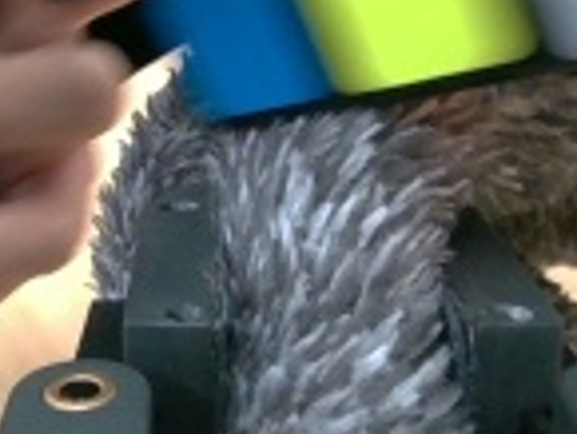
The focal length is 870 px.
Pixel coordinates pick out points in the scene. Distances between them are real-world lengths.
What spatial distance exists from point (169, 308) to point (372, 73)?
27 mm

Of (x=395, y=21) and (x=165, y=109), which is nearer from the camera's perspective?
(x=395, y=21)

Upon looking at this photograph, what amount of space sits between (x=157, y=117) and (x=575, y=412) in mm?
54

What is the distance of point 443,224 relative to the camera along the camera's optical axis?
0.085m

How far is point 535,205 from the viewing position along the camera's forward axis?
0.343 feet

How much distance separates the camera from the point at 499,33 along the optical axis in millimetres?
67

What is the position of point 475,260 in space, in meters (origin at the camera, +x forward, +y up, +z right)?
(0.084, -0.004, 0.018)

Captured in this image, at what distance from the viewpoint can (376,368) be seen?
0.076 m

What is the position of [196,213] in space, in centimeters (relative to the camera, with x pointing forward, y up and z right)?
(9.0, 0.0, -1.0)

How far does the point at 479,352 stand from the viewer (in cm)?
7.6

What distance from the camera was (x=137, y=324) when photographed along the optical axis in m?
0.075

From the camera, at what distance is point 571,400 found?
7.3 cm

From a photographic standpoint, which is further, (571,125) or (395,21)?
(571,125)

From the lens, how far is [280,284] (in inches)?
3.17

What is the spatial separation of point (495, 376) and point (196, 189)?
0.116 ft

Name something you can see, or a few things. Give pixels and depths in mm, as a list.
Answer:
- grey fuzzy cloth (328,384): 77 mm
